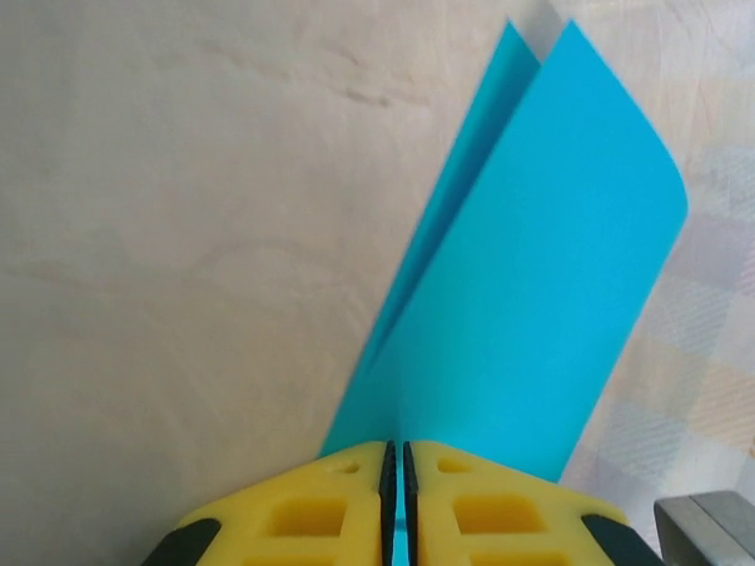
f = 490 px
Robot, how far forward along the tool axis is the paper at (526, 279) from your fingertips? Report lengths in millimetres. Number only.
29

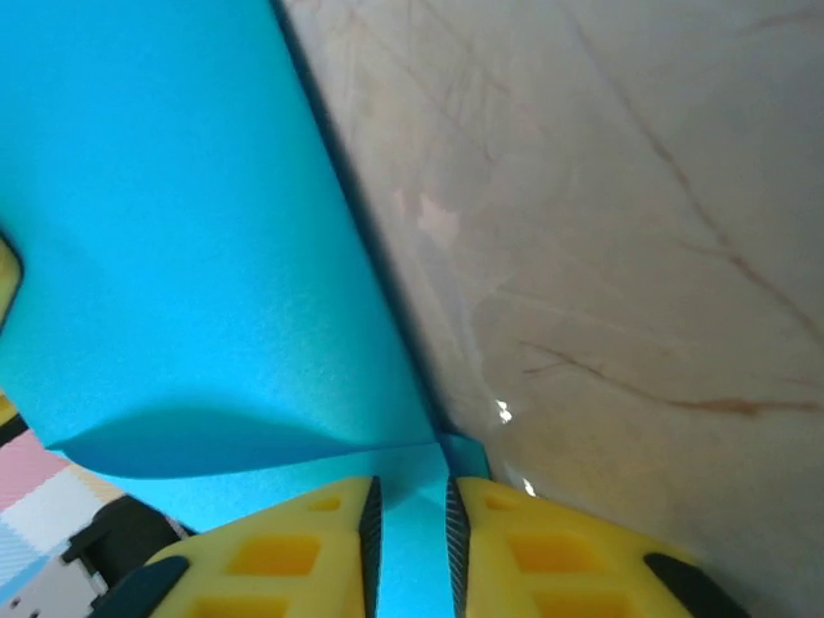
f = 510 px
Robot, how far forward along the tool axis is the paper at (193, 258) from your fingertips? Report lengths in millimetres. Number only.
15

